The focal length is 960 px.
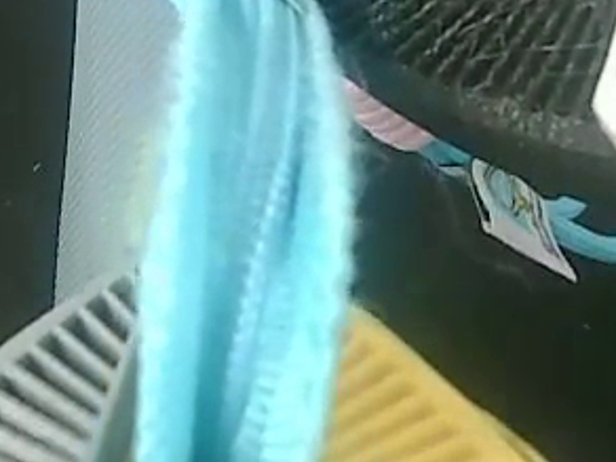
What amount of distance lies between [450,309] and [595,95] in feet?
0.527

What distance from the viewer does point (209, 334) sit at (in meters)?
0.105

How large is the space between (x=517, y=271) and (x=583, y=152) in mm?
158

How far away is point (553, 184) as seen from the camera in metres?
0.130

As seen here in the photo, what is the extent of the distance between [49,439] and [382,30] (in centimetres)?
7.9

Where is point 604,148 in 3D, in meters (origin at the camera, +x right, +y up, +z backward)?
(0.036, 0.010, -0.117)

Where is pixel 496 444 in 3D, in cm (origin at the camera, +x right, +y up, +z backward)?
(1.8, -2.0, -9.6)

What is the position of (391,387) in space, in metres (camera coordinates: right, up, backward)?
(0.009, -0.016, -0.106)

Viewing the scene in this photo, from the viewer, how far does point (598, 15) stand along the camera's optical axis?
0.123 meters

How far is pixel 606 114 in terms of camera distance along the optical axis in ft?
0.378

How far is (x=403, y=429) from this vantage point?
10.0 cm

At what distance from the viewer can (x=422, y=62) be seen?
0.451 feet

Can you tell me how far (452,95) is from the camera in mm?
133

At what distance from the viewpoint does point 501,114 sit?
12.7 centimetres

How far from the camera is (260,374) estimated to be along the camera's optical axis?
0.342 feet
